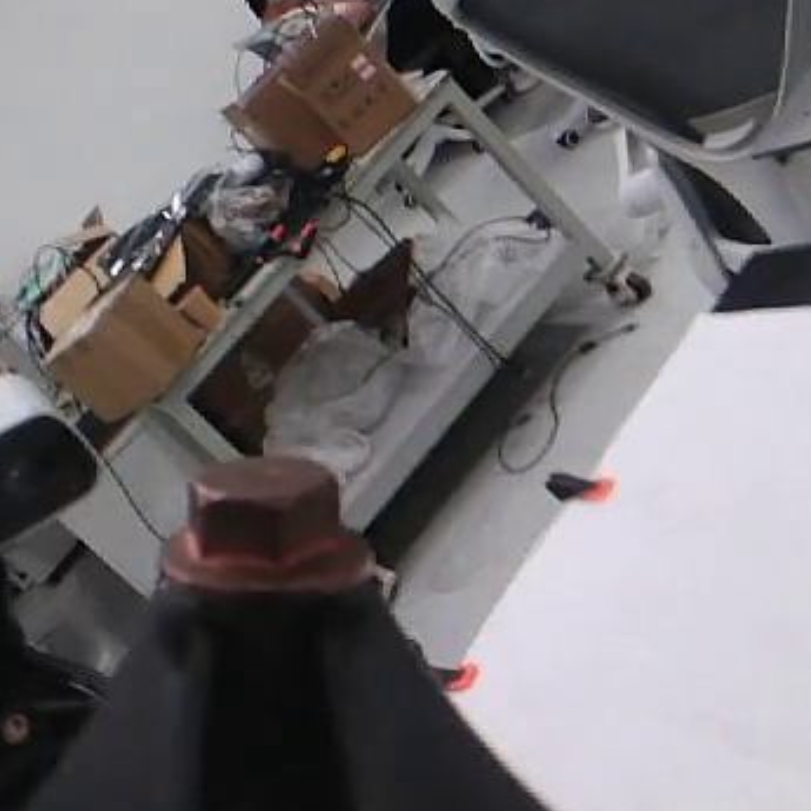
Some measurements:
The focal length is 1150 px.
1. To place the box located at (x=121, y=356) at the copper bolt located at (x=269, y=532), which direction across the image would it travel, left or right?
right
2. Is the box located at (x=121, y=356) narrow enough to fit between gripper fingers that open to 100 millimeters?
no
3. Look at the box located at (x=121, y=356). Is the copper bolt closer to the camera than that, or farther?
closer
